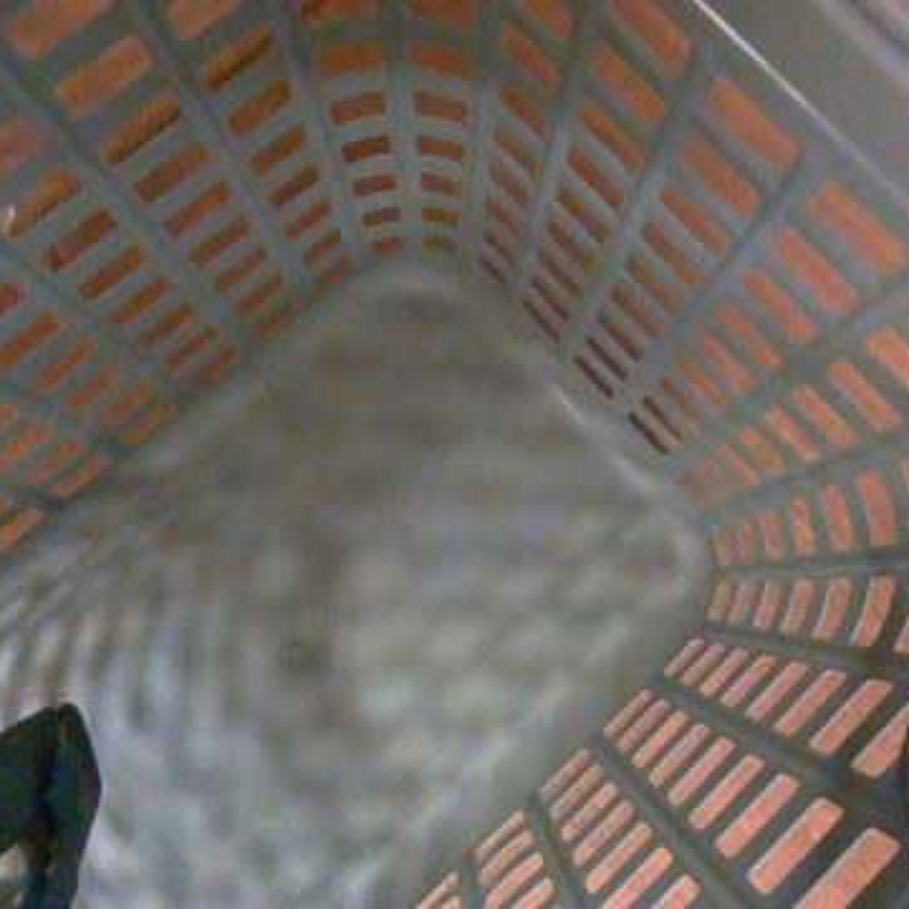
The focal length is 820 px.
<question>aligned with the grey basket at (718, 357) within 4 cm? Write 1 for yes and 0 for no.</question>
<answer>0</answer>
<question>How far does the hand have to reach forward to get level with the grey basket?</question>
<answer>19.2 cm</answer>
